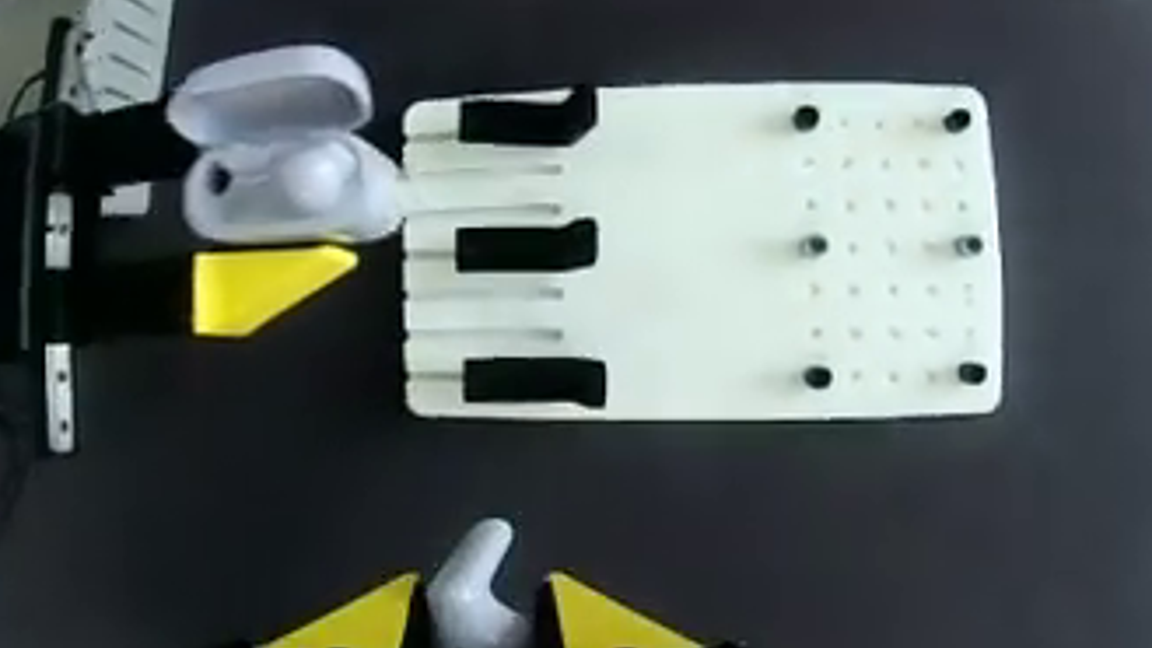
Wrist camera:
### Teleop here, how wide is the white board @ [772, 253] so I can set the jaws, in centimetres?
Probably around 15.8 cm.

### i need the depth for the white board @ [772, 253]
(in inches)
The depth is 12.9 in.

